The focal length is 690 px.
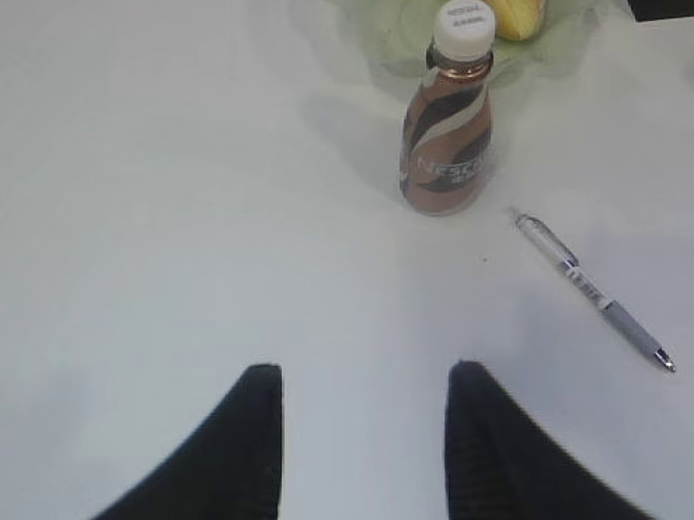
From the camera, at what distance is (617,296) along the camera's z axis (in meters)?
0.458

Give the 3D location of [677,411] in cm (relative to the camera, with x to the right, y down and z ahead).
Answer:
(20.1, 9.2, 42.4)

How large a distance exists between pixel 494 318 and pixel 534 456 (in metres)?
0.373

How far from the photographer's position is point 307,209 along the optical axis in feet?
1.620

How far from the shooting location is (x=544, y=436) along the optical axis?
0.300ft

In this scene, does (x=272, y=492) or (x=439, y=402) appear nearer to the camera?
(x=272, y=492)

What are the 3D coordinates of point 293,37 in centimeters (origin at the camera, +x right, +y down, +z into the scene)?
(-4.4, -18.6, 56.9)

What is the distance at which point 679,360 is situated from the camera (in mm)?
438

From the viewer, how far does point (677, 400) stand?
0.427 meters

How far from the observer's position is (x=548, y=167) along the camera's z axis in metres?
0.506

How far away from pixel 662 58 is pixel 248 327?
0.390 metres

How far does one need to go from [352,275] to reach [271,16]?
9.99 inches

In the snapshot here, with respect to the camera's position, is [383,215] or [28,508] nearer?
[28,508]

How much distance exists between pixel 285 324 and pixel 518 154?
0.704 ft

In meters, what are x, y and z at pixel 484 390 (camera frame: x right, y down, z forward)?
(0.021, 0.020, 0.106)

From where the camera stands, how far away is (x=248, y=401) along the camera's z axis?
0.335ft

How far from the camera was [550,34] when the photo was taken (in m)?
0.520

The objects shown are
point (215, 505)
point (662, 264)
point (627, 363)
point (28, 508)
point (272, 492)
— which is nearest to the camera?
point (215, 505)

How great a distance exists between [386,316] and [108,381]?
181mm

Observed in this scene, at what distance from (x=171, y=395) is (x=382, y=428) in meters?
0.133

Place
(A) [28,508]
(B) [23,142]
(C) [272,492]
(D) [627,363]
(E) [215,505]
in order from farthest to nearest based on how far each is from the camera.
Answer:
(B) [23,142] > (D) [627,363] > (A) [28,508] > (C) [272,492] > (E) [215,505]

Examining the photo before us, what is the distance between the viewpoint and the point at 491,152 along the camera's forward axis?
1.681 feet
